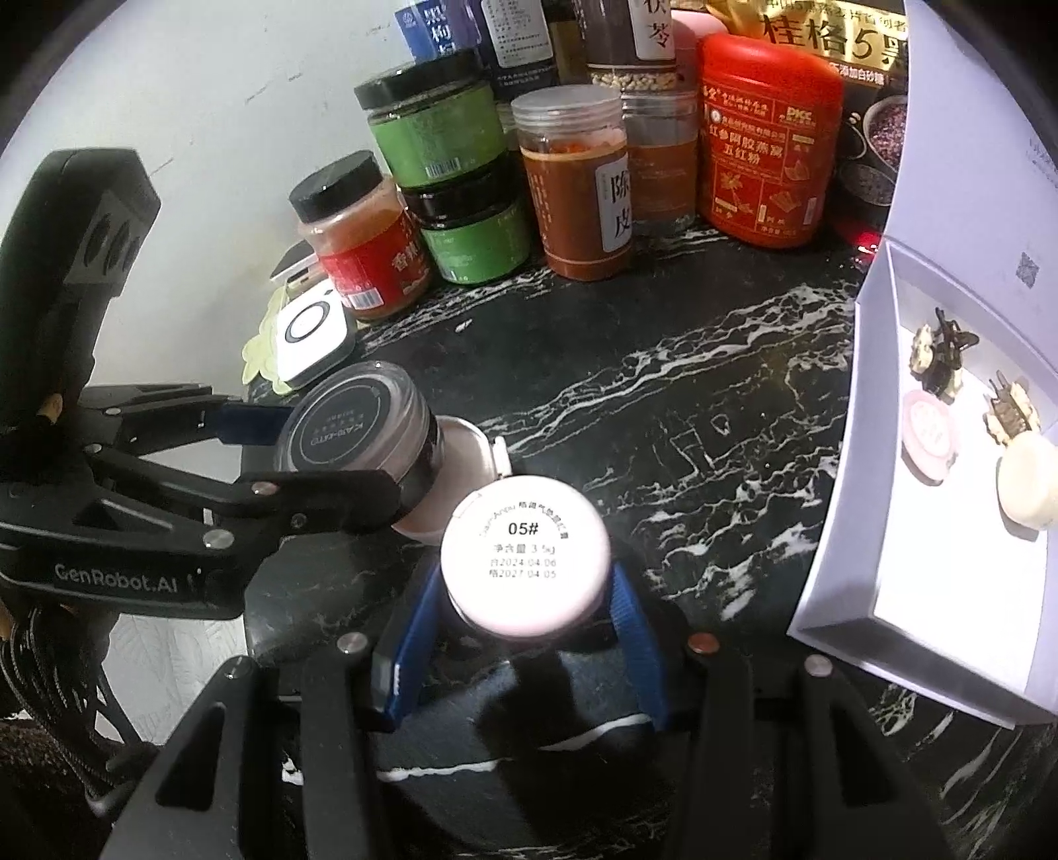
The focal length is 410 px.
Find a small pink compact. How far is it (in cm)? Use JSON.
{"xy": [526, 556], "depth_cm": 10.6}
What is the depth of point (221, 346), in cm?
34.6
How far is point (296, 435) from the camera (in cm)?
14.4
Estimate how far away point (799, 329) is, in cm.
19.4
